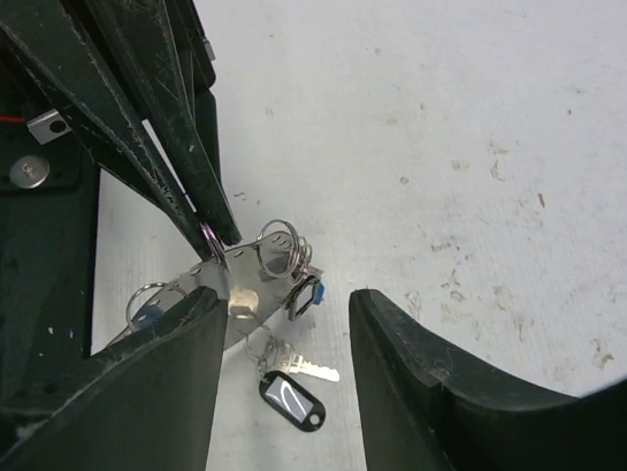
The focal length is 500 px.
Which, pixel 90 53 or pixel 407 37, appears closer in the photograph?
pixel 90 53

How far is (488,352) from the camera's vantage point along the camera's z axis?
0.347m

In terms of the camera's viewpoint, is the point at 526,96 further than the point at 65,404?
Yes

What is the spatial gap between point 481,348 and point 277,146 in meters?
0.217

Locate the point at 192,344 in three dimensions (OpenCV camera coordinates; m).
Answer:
(-0.025, 0.023, 0.104)

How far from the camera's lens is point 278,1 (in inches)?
18.83

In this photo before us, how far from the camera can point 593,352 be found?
35.2 cm

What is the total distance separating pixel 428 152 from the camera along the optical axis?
41.4 cm

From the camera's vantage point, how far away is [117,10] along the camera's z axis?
0.465ft

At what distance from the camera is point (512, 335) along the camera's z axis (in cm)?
35.3

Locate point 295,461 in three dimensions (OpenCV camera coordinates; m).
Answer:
(-0.012, 0.141, 0.311)

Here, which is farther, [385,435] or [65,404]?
[385,435]

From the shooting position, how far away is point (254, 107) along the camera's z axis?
0.423 m

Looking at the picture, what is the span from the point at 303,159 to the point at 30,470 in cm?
36.8

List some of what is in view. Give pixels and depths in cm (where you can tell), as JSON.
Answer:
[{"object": "light blue tag", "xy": [150, 313]}, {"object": "black-tagged key", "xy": [289, 397], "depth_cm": 32.6}, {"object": "keyring", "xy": [216, 245]}, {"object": "shiny metal clip", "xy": [239, 288]}]

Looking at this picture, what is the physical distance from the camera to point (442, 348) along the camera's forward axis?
96mm

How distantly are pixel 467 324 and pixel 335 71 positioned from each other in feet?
0.797

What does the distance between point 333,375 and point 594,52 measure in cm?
38.8
